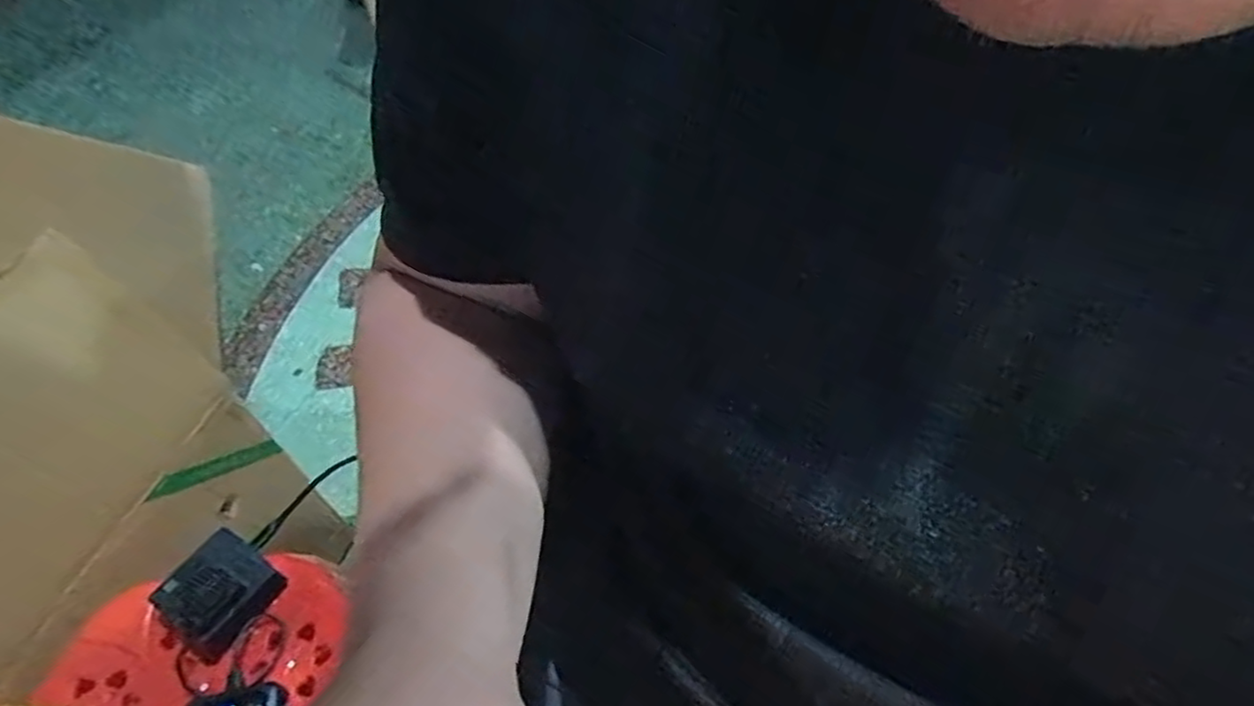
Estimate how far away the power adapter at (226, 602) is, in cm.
57.3
